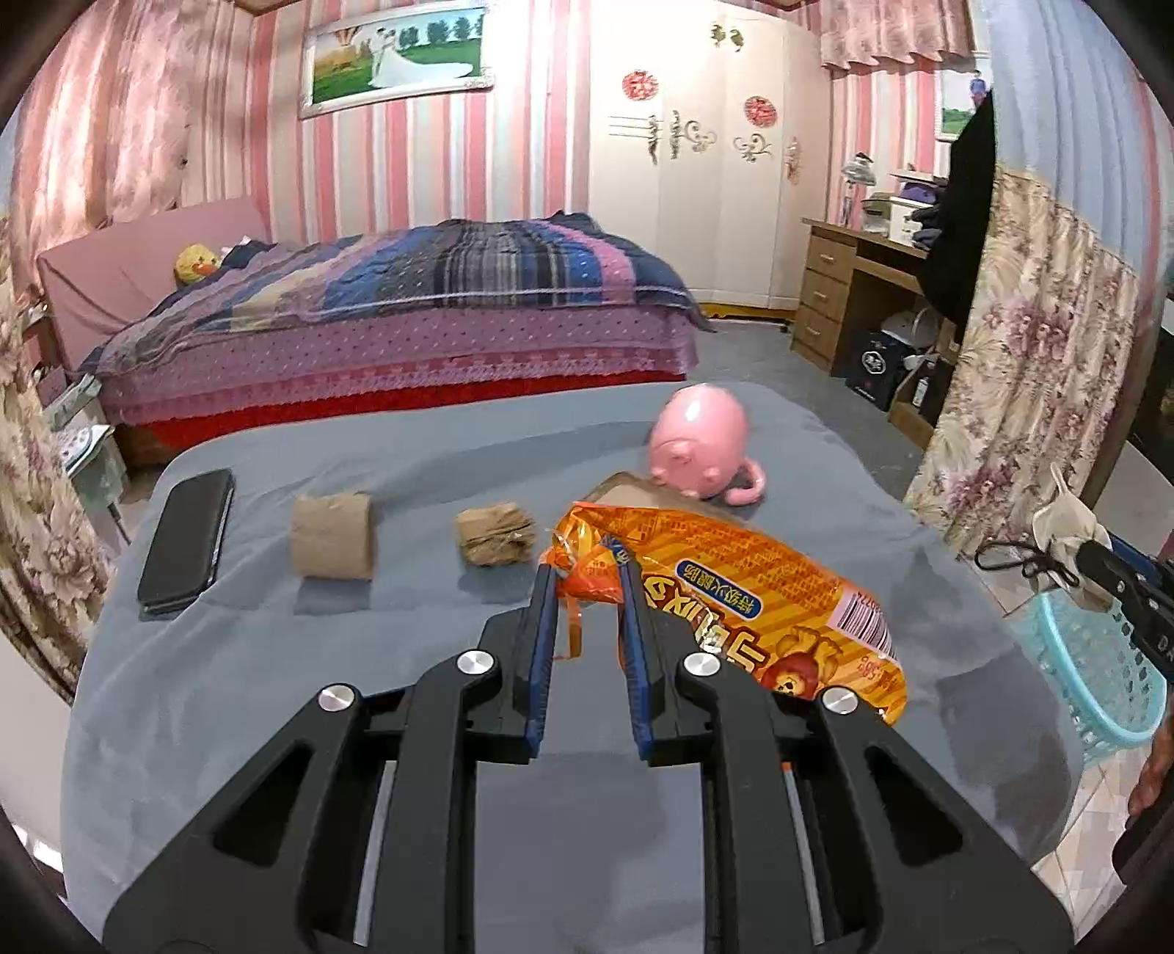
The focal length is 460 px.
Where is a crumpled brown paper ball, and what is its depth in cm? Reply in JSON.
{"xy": [496, 535], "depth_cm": 27.3}
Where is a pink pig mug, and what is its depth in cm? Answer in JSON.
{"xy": [705, 448], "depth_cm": 32.1}
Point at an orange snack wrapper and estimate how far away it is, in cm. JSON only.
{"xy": [742, 595], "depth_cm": 12.1}
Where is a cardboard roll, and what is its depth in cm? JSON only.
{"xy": [332, 535], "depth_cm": 25.0}
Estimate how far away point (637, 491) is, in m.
0.357
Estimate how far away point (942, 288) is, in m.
1.073
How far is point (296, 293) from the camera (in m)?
1.018
